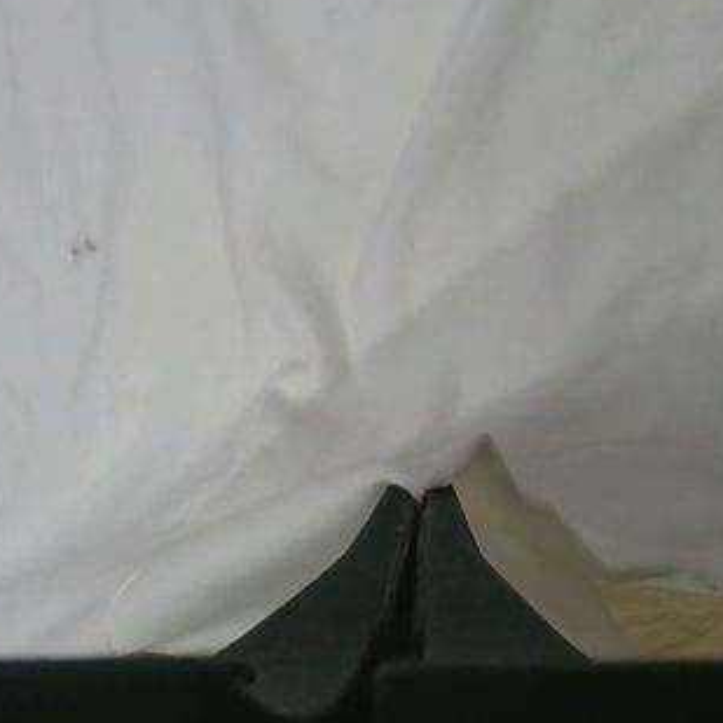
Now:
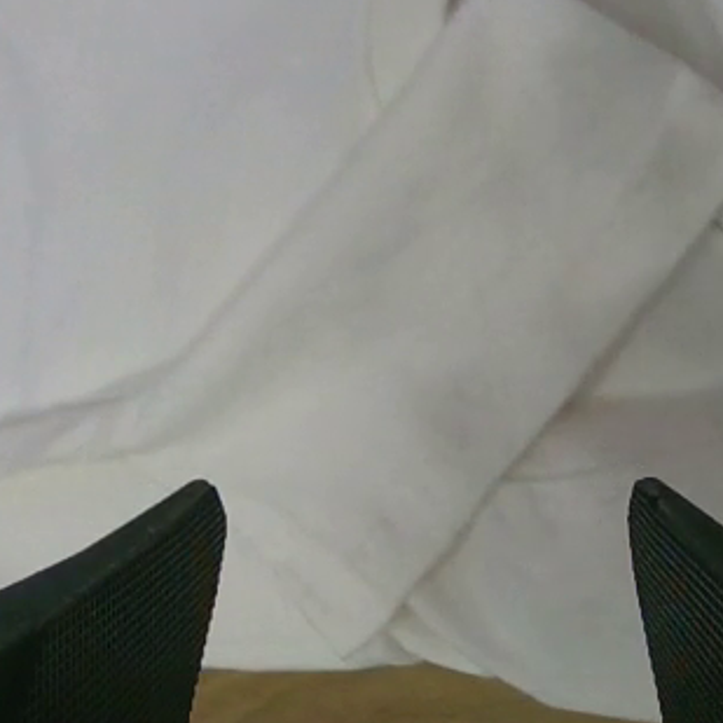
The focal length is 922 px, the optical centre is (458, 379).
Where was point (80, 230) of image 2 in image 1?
out of view
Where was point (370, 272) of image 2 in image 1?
out of view
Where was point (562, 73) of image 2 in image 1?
out of view
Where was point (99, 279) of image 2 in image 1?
out of view
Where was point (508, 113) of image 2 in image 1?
out of view
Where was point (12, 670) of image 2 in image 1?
on the gripper
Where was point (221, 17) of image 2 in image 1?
out of view
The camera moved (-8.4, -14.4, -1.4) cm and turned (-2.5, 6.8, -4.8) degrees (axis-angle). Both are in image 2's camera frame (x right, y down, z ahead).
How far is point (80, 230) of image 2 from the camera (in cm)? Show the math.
In image 1: out of view, so can't triangulate
Depth ≈ 29.5 cm
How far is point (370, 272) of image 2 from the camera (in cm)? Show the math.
In image 1: out of view, so can't triangulate
Depth ≈ 22.9 cm
